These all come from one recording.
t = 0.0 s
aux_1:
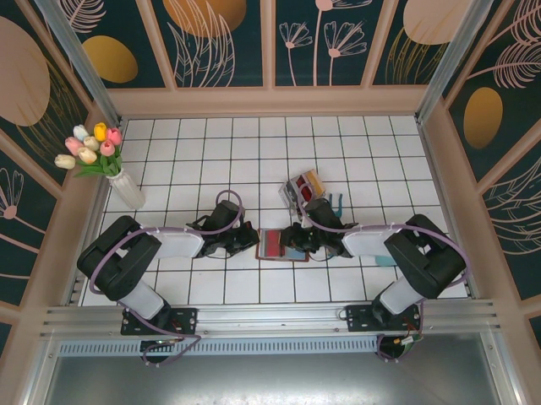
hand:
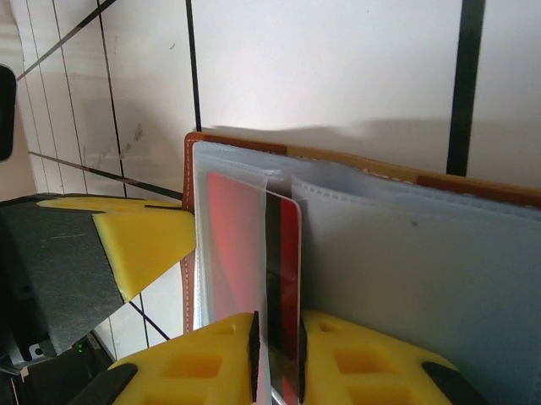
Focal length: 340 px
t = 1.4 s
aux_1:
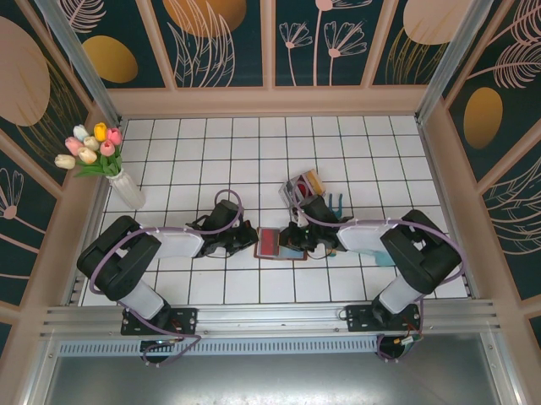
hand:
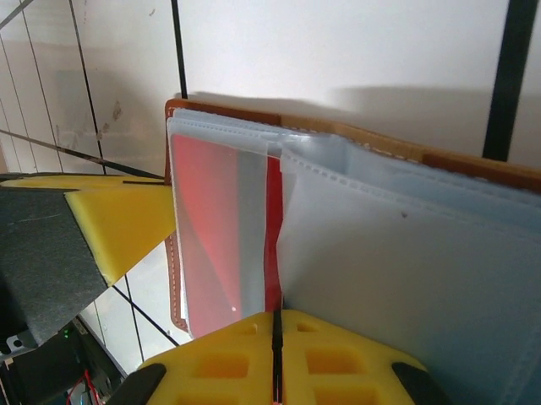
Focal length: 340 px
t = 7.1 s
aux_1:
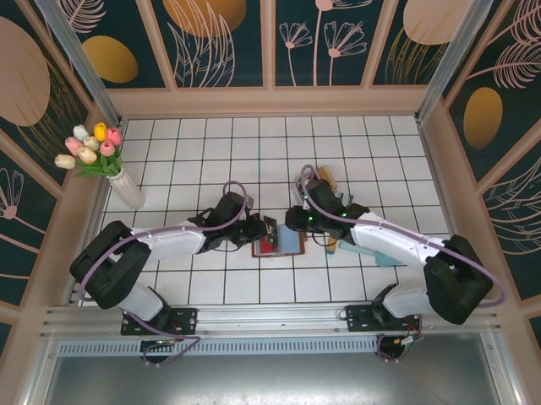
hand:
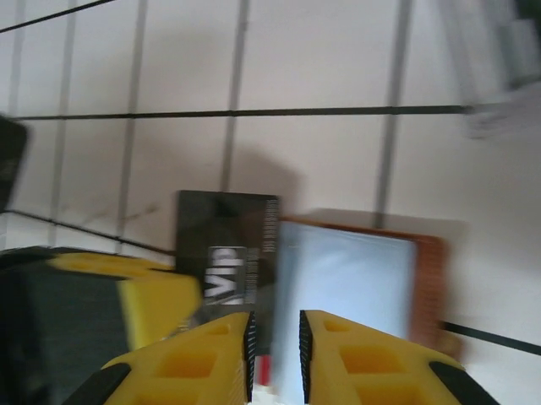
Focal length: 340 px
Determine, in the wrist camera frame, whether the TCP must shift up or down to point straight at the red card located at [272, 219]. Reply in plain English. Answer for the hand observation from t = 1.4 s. Direction: up.
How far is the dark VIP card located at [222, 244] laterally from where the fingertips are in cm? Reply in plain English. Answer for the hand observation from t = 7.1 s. 3 cm to the left.
